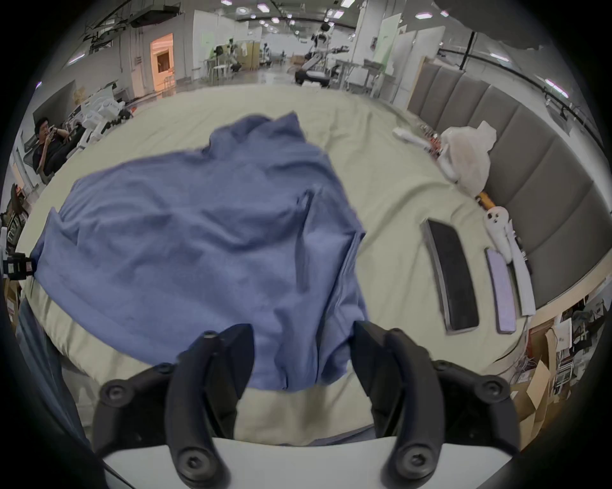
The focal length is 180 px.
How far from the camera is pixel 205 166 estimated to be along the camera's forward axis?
0.28 meters

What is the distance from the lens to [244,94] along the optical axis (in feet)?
1.62

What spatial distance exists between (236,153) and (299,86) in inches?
30.01

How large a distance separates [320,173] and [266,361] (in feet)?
0.83

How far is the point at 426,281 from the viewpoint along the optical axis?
0.604ft

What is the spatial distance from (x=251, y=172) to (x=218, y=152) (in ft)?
0.24

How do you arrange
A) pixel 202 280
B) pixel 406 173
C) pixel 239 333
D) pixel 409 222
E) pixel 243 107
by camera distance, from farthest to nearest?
pixel 243 107 > pixel 406 173 > pixel 409 222 > pixel 202 280 > pixel 239 333

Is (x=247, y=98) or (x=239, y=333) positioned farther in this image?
(x=247, y=98)

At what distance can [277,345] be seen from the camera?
0.16m

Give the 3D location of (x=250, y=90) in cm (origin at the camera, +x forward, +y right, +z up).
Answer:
(54.4, -23.0, 63.8)

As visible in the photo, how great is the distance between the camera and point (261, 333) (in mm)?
164

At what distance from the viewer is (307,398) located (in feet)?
0.38

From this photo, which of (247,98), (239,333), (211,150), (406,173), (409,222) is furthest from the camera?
(247,98)

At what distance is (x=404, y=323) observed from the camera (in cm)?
15.6

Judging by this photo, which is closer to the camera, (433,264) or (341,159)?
(433,264)

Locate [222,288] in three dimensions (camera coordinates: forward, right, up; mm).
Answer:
(182, -92, -48)

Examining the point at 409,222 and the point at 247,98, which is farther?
the point at 247,98

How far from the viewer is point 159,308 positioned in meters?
0.16

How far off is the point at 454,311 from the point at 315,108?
58.0cm

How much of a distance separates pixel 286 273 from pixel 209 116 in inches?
18.19

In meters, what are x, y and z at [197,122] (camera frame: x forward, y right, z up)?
(0.326, -0.268, 0.303)

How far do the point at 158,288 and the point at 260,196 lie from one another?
0.573 feet

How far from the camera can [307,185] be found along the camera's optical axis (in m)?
0.26
